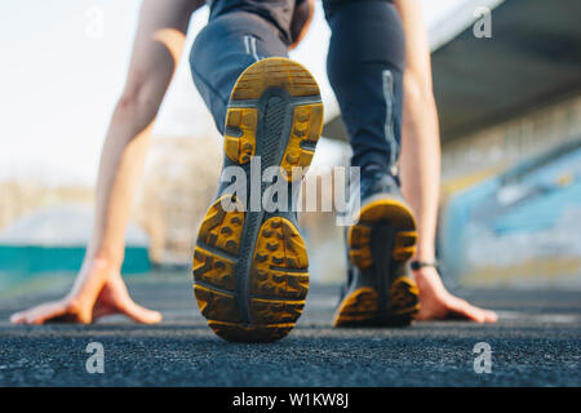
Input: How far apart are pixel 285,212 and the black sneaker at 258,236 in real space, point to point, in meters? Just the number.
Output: 0.039
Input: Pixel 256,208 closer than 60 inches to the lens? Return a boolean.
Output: true
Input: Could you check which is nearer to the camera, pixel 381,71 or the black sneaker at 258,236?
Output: black sneaker at 258,236
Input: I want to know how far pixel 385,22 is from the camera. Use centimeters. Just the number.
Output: 113.6
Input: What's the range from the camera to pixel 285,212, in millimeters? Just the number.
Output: 880
